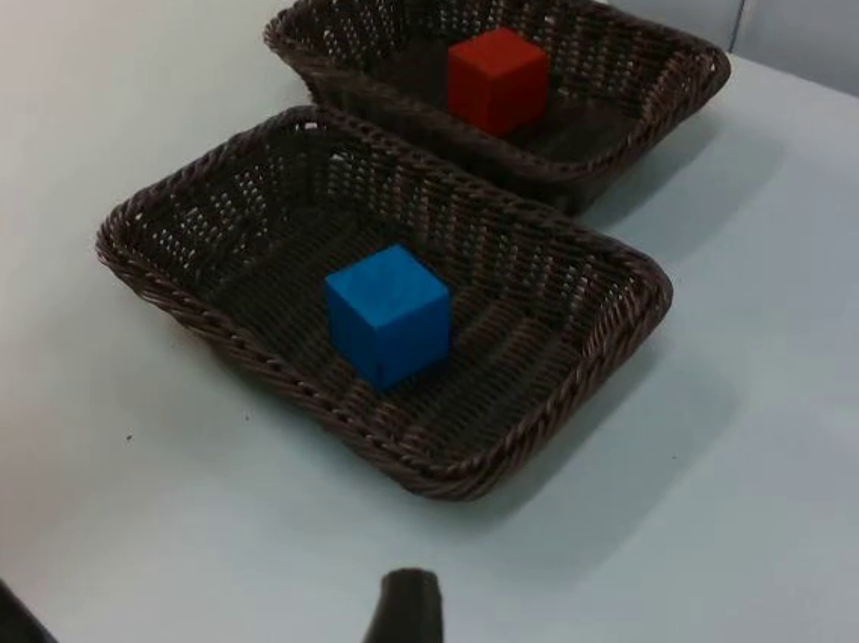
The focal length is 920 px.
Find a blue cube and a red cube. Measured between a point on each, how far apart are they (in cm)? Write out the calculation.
Blue cube: at (387, 302), depth: about 48.0 cm
Red cube: at (498, 73), depth: about 61.4 cm
Difference in the image plane: about 18.1 cm
Depth difference = 61.4 - 48.0 = 13.4 cm
Total distance = sqrt(difference in the image plane^2 + depth difference^2) = sqrt(18.1^2 + 13.4^2) = 22.5 cm
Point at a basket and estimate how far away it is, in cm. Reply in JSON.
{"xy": [230, 243], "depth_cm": 58.8}
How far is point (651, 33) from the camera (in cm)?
64.4
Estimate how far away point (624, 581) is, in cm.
43.5
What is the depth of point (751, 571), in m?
0.44
